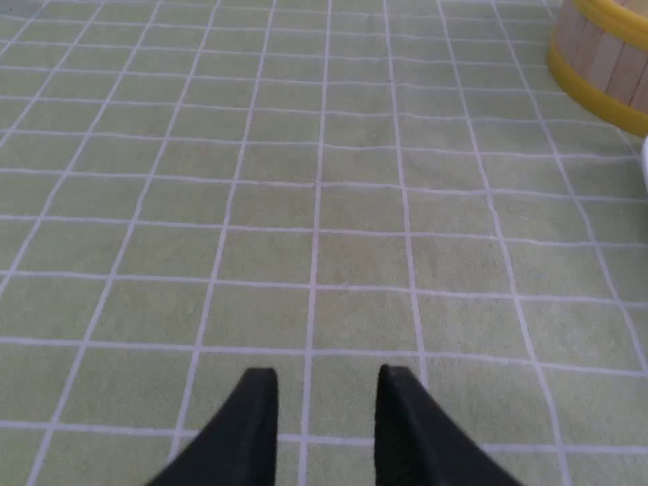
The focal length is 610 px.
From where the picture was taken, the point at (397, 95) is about 44.2 cm away.
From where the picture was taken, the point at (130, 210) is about 33.8 cm away.
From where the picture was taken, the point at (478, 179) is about 37.0 cm away.
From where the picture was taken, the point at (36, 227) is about 32.6 cm away.
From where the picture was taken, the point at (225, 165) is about 37.2 cm away.
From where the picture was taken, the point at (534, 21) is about 54.0 cm away.
